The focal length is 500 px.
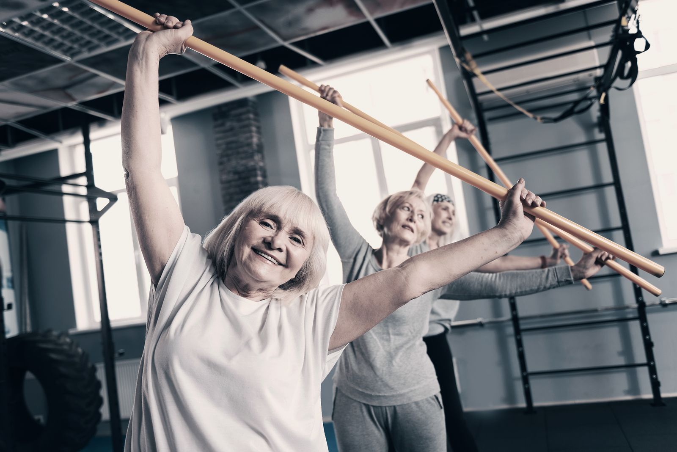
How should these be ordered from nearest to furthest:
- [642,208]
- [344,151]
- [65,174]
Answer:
[642,208], [344,151], [65,174]

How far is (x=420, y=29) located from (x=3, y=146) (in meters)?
4.79

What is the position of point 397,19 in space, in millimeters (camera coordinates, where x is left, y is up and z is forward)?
(-517, 1795, 4348)

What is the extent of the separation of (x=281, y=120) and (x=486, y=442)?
3.43 metres

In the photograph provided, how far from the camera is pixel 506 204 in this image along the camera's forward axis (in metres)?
1.04

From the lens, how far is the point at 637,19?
2.46m

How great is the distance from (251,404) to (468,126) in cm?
213

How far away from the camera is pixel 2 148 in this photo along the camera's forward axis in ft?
18.9

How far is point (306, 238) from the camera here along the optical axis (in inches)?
44.2

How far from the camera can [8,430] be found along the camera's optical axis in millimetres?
3098

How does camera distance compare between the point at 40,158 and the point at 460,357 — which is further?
the point at 40,158

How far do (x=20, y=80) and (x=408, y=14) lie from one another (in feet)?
10.3

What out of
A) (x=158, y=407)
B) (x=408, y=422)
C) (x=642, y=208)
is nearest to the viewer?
(x=158, y=407)

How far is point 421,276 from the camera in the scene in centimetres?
98

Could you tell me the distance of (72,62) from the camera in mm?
3635

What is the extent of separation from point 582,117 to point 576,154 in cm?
30

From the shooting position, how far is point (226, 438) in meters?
0.90

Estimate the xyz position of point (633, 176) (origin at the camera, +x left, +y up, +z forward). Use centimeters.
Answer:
(-234, 39, 397)

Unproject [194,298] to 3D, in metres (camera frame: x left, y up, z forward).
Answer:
(0.29, -0.15, 1.01)

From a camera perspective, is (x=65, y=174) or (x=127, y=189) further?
(x=65, y=174)

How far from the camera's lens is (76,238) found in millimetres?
5969

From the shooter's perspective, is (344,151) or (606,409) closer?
(606,409)

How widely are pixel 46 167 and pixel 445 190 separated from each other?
4.72 meters
